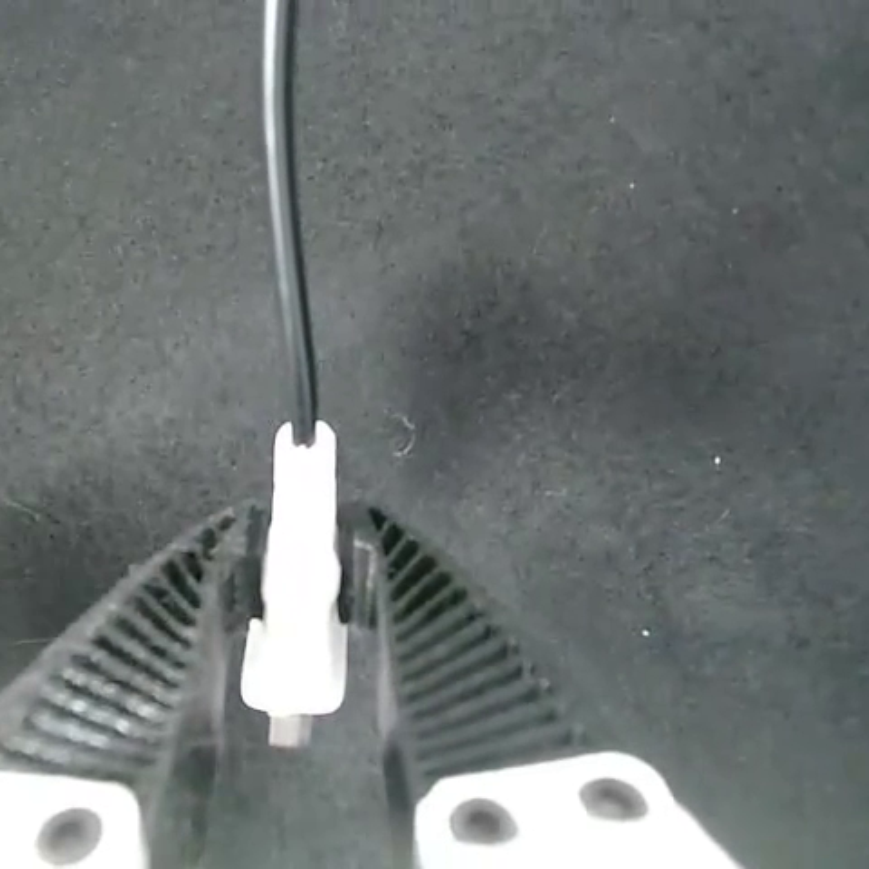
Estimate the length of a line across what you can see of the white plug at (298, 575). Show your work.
Real span: about 4.5 cm
Opposite edges: (290, 745), (305, 447)
Apparent span = sqrt((305 - 290)^2 + (745 - 447)^2) = 298 px
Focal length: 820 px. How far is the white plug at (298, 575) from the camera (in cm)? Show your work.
Depth = focal length * real span / apparent span = 820 * 4.5 / 298 = 12.4 cm
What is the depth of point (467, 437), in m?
0.169
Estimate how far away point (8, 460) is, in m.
0.194
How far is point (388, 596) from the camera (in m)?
0.106
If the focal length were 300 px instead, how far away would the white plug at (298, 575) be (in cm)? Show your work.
Depth = focal length * real span / apparent span = 300 * 4.5 / 298 = 4.5 cm
